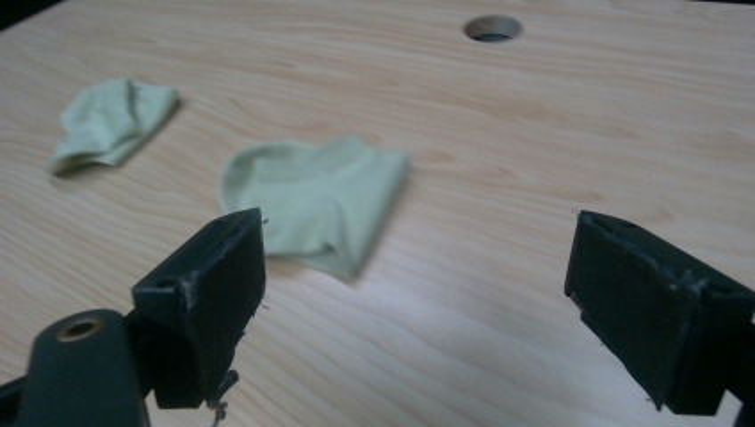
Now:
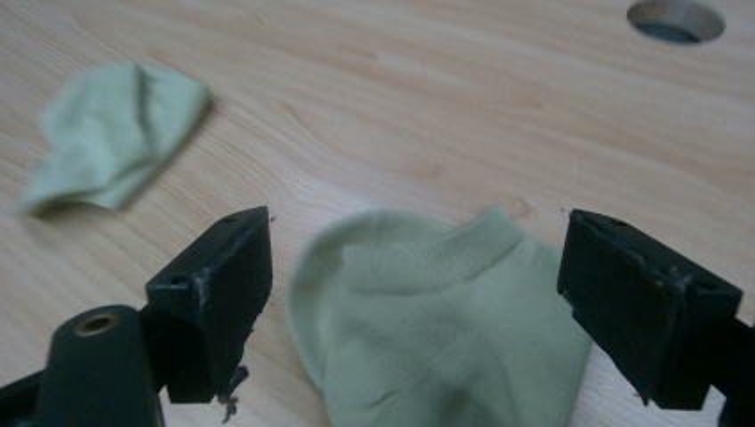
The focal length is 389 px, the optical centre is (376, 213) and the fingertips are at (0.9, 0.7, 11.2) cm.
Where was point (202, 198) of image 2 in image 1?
[172, 155]
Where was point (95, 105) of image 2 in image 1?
[99, 105]
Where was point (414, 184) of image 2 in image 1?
[309, 133]
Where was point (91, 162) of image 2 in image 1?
[96, 138]
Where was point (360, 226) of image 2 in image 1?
[266, 149]
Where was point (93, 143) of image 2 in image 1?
[97, 128]
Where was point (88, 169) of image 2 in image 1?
[94, 142]
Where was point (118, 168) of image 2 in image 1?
[115, 139]
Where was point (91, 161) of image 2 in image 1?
[96, 137]
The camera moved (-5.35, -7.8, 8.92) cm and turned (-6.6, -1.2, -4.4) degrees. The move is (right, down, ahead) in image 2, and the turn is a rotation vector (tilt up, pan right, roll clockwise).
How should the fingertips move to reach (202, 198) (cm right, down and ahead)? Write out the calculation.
In image 1: (172, 155)
Lens distortion: small
Without the rotation = (172, 155) rotated by (6.6, 1.2, 4.4) degrees = (184, 93)
Shift in y = 93 - 198 = -105 px
Pixels from centre = 93 - 213 = -120 px
Depth = (focal length * move down - pixels from centre * move ahead) / shift = (389 * (-7.8) - (-120) * 8.92) / (-105) = (-3034.2 - (-1070.4)) / (-105) = -1963.8 / (-105) = 18.7 cm
Right of the camera = (x - centre x) * depth / focal length = (202 - 376) * 18.7 / 389 = -8.4 cm
Down from the camera = (y - centre y) * depth / focal length = (198 - 213) * 18.7 / 389 = -0.7 cm
Offset = (right, down, depth) - fingertips = (-8.4, -0.7, 18.7) - (0.9, 0.7, 11.2) = (-9.3, -1.4, 7.5) cm
Between the fingers? no
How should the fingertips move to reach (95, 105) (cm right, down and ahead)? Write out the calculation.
In image 1: (99, 105)
Lens distortion: small
Without the rotation = (99, 105) rotated by (6.6, 1.2, 4.4) degrees = (111, 35)
Shift in y = 35 - 105 = -70 px
Pixels from centre = 35 - 213 = -178 px
Depth = (focal length * move down - pixels from centre * move ahead) / shift = (389 * (-7.8) - (-178) * 8.92) / (-70) = (-3034.2 - (-1587.76)) / (-70) = -1446.44 / (-70) = 20.7 cm
Right of the camera ≈ -15.2 cm
Down from the camera ≈ -5.8 cm
Offset = (right, down, depth) - fingertips = (-15.2, -5.8, 20.7) - (0.9, 0.7, 11.2) = (-16.1, -6.5, 9.5) cm
Between the fingers? no
